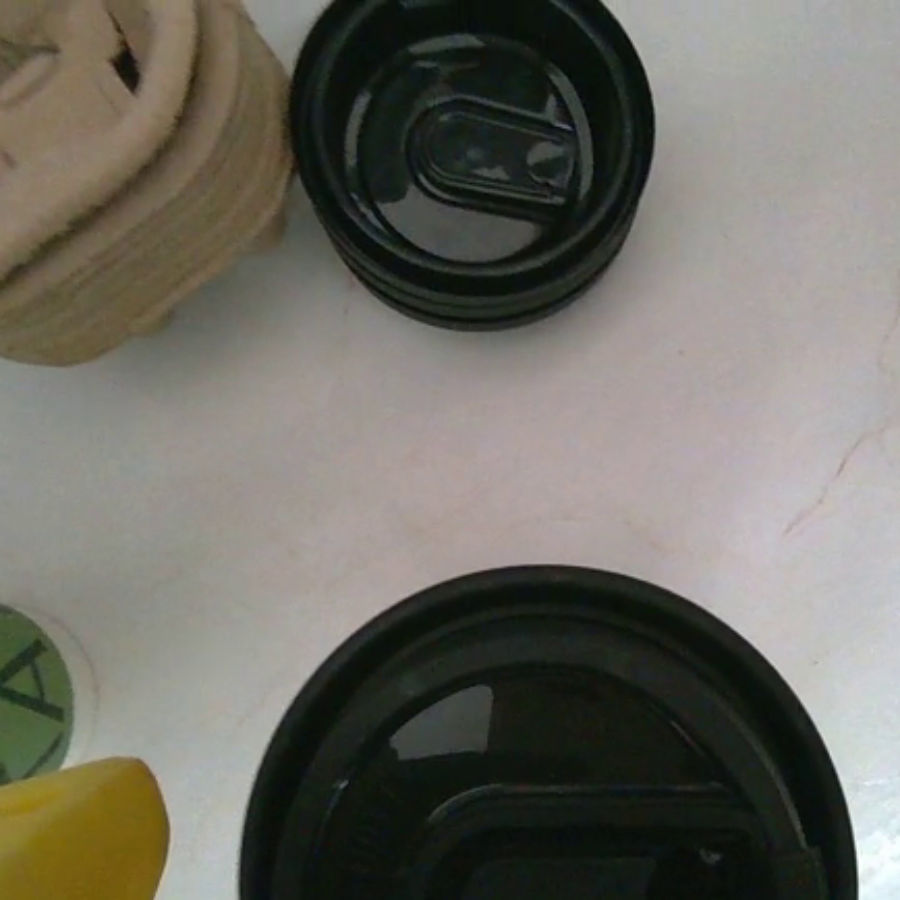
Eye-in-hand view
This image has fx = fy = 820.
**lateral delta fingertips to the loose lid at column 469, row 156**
Estimate: 2.4 cm left.

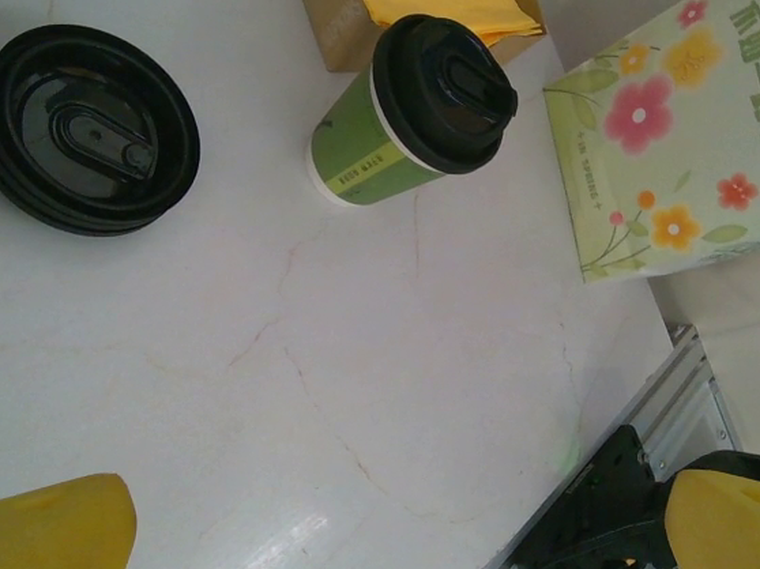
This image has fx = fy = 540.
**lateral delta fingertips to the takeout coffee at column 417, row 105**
Estimate: 1.0 cm right.

